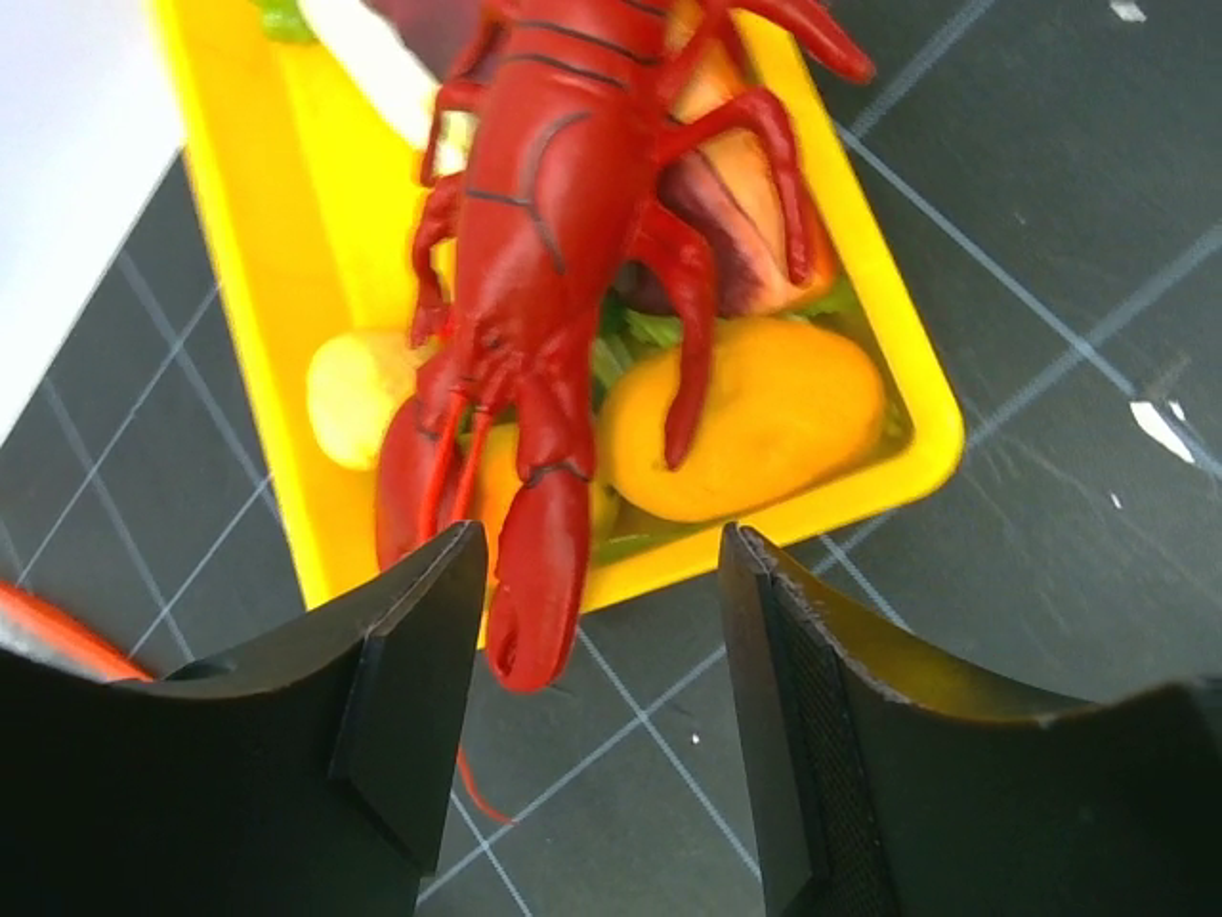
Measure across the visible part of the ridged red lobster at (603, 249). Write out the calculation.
Real size: about 17.7 cm
Opposite edges: (489, 618), (666, 47)
Size in pixels = sqrt((666 - 489)^2 + (618 - 47)^2) = 598 px
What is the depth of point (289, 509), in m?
0.302
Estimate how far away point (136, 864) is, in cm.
4.8
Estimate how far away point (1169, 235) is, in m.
0.229
